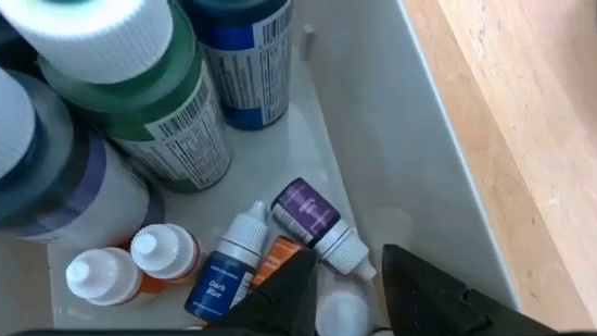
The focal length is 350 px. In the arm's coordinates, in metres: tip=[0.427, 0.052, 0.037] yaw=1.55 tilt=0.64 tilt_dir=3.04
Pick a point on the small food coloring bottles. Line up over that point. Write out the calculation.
Small food coloring bottles: pixel (312, 214)
Going straight down, the gripper lands at: (342, 263)
Offset right in the image ≈ -0.011 m
Offset up in the image ≈ 0.017 m
Image right, in the arm's axes = (cos(yaw), sin(yaw)) = (cos(1.55), sin(1.55)) = (0.021, 1.000)
Image up, in the arm's axes = (-sin(yaw), cos(yaw)) = (-1.000, 0.021)
Move = offset right × image right + offset up × image up = -0.011 × (0.021, 1.000) + 0.017 × (-1.000, 0.021) = (-0.017, -0.011) m
Target = tip + move = (0.427, 0.052) + (-0.017, -0.011) = (0.410, 0.041) m
Length of the move = √((-0.017)² + (-0.011)²) = 0.02025 m
Already lined up (within 0.02 m)? 0.02025 ≥ 0.02, so no
